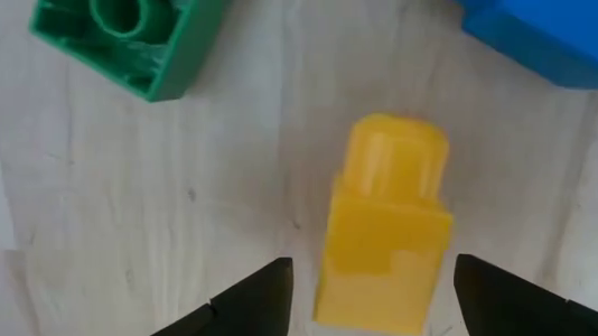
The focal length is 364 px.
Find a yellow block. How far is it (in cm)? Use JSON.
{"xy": [384, 229], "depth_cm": 8.9}
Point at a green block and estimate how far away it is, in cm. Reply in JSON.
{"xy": [129, 38], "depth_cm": 8.7}
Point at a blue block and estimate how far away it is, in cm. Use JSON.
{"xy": [571, 38], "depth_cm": 7.7}
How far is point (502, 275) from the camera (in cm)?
8.8
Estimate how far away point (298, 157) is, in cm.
11.6
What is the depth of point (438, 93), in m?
0.11
